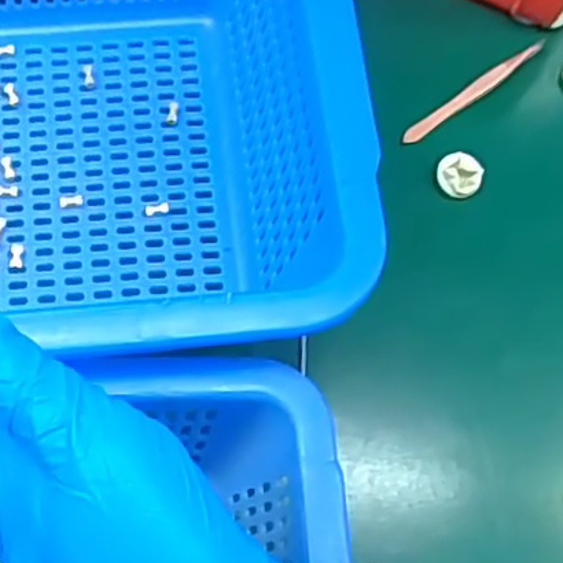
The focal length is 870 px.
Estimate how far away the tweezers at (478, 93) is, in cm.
41.5
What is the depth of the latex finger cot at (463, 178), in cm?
39.8
